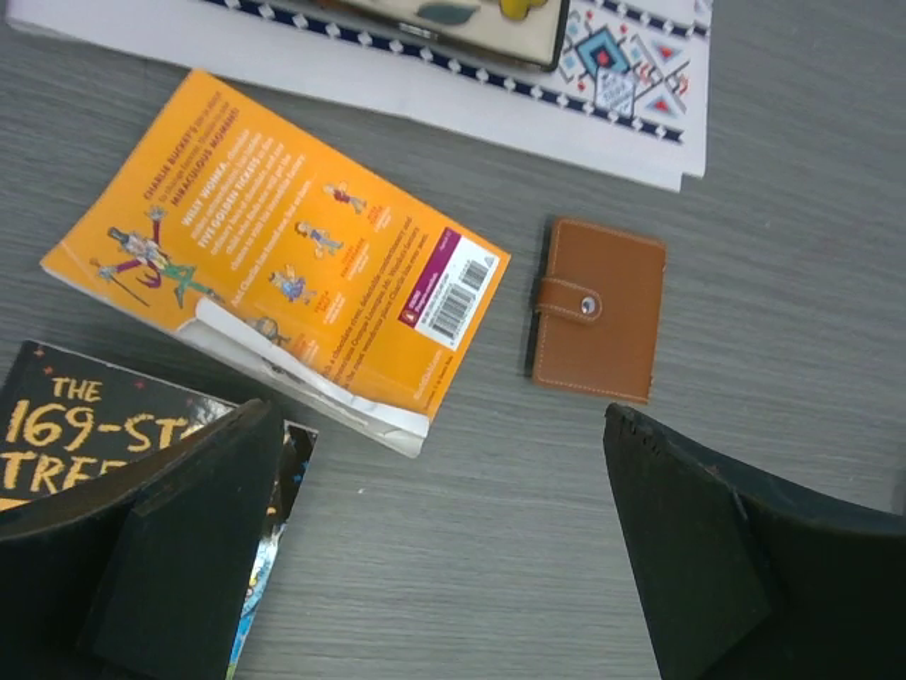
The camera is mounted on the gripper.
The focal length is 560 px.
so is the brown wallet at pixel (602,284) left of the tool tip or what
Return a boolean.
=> False
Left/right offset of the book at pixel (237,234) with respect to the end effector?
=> Left 0.104 m
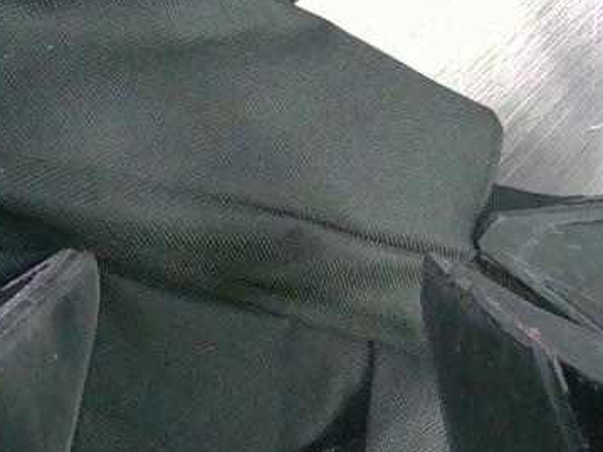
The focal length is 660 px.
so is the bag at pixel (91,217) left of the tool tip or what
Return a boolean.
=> True
